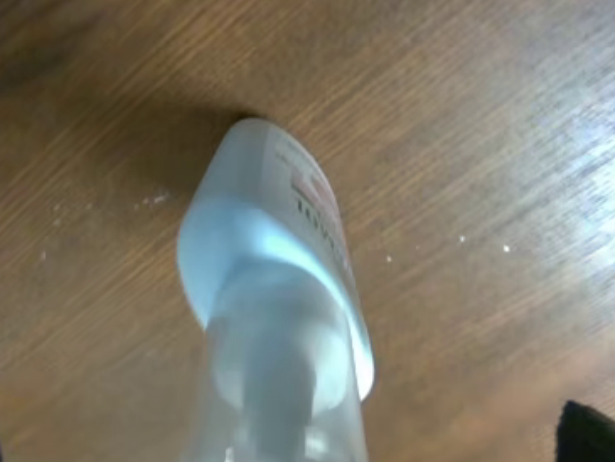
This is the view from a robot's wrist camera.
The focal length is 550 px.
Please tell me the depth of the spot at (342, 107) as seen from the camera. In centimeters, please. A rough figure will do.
20 centimeters
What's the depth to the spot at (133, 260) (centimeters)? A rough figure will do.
22 centimeters
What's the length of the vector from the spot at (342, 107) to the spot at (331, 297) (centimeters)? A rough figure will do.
9 centimeters
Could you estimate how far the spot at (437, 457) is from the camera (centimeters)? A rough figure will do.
26 centimeters
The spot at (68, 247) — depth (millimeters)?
213 millimeters
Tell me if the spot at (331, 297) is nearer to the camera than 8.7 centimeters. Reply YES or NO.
NO
